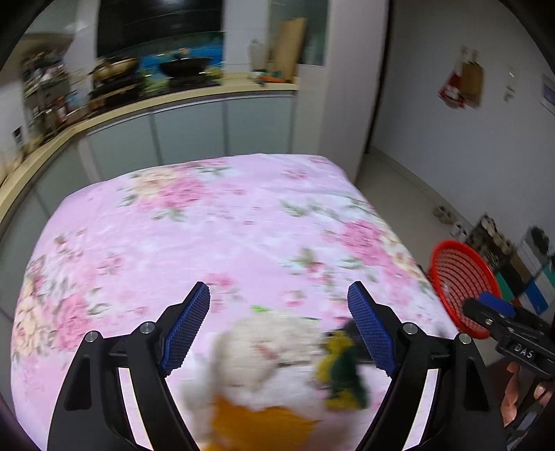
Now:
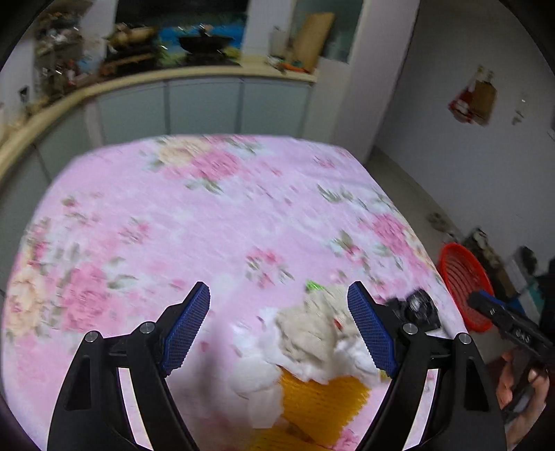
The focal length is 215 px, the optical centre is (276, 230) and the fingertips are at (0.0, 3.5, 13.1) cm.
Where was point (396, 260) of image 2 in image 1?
[368, 271]
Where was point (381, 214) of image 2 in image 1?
[354, 222]
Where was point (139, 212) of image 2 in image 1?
[114, 245]
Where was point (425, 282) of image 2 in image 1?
[405, 293]
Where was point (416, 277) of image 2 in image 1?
[394, 288]
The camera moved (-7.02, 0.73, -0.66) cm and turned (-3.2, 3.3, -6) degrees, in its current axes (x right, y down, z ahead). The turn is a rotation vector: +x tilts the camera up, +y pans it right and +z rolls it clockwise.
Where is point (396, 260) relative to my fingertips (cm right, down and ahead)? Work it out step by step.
In image 1: (368, 271)
Lens distortion: too large to triangulate
Depth by eye ≈ 25.9 cm
Right of the camera ≈ 16.4 cm
Down from the camera ≈ 4.0 cm
From the fingertips = (right, down, depth) - fingertips = (16.4, 4.0, 25.9) - (0.0, 3.5, 13.1) = (16.4, 0.5, 12.8) cm
Is that point where the fingertips would close? no
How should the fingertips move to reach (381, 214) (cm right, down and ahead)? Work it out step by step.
In image 1: (354, 222)
Lens distortion: too large to triangulate
Depth by eye ≈ 31.6 cm
Right of the camera ≈ 16.9 cm
Down from the camera ≈ -2.5 cm
From the fingertips = (right, down, depth) - fingertips = (16.9, -2.5, 31.6) - (0.0, 3.5, 13.1) = (16.9, -6.0, 18.5) cm
Is that point where the fingertips would close? no
